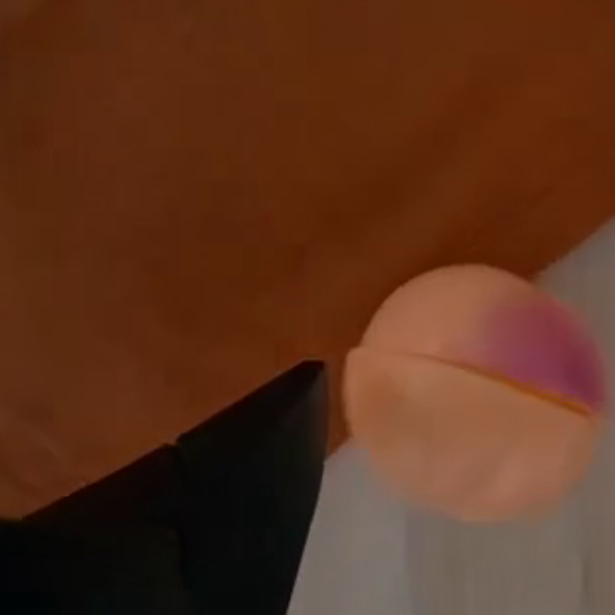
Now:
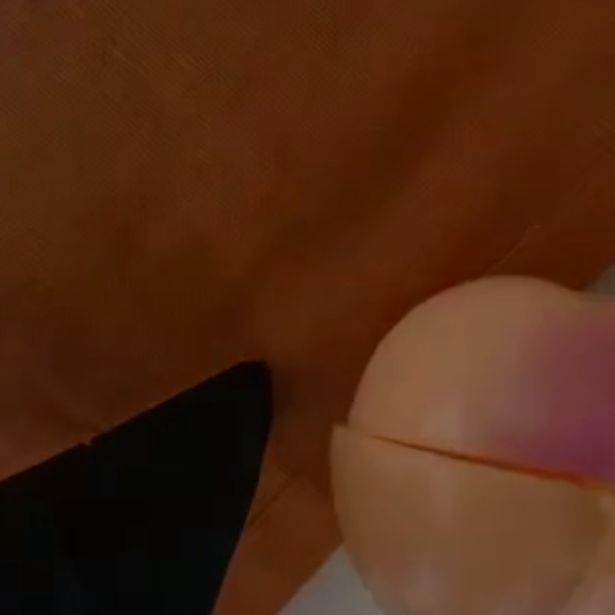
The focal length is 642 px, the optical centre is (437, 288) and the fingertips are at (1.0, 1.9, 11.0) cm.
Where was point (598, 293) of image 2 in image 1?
[538, 283]
